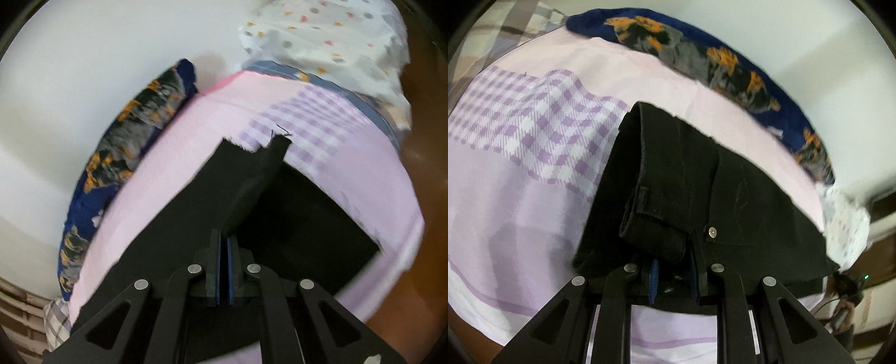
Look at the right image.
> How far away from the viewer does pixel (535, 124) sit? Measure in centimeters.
Roughly 12.4 cm.
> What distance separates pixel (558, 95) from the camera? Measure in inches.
About 5.7 in.
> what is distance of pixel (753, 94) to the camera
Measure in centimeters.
Roughly 33.6 cm.
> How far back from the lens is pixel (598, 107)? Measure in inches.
Estimated at 7.2 in.
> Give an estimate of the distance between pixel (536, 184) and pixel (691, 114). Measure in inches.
About 9.8 in apart.
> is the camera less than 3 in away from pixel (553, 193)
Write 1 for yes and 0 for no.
0
